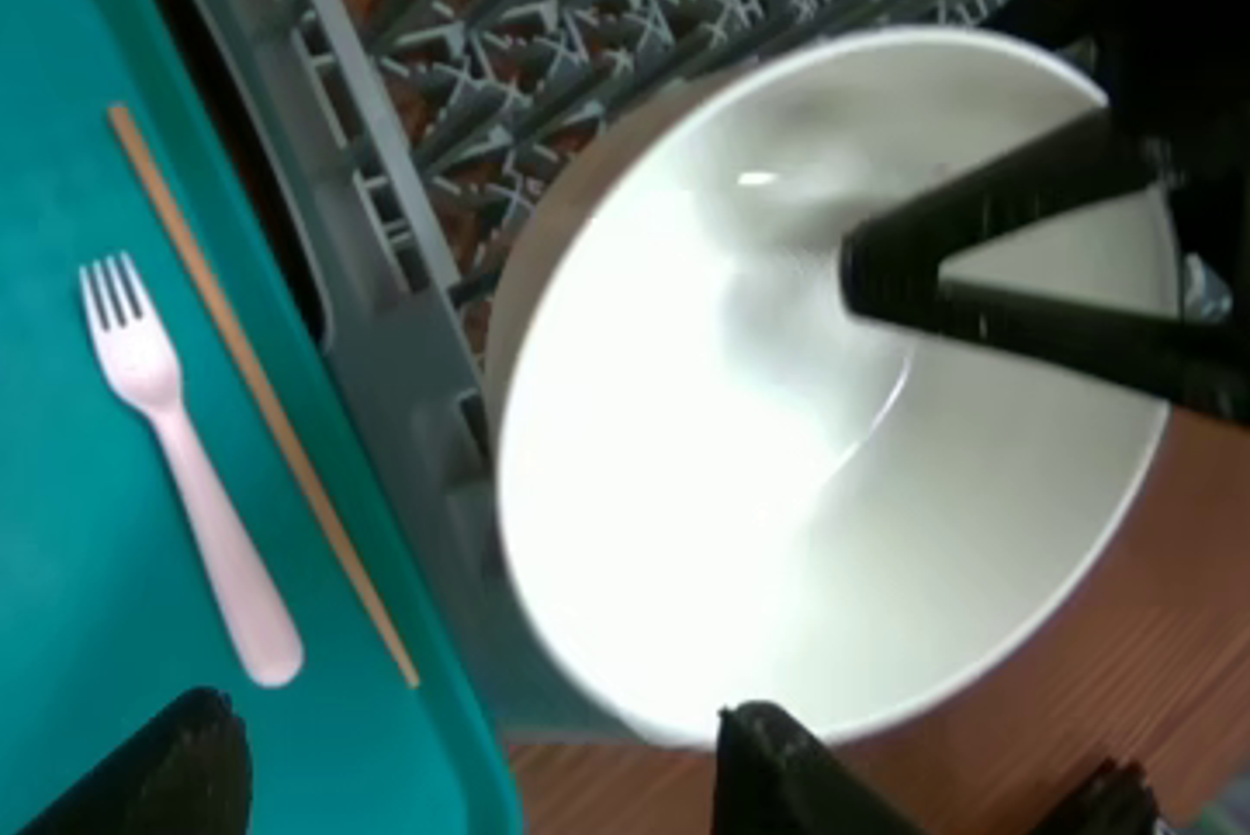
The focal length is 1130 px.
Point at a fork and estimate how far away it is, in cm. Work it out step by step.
Location: (140, 362)
Opposite edges: (93, 264), (289, 677)
Span in pixels = sqrt((289 - 93)**2 + (677 - 264)**2) = 457 px
Actual span ~ 16.0 cm
Depth = focal length * actual span / span in pixels = 1130 * 16.0 / 457 = 39.6 cm
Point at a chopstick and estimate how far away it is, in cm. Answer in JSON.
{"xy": [122, 119], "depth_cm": 41.0}
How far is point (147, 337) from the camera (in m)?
0.395
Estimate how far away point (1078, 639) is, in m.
0.608
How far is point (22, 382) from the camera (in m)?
0.378
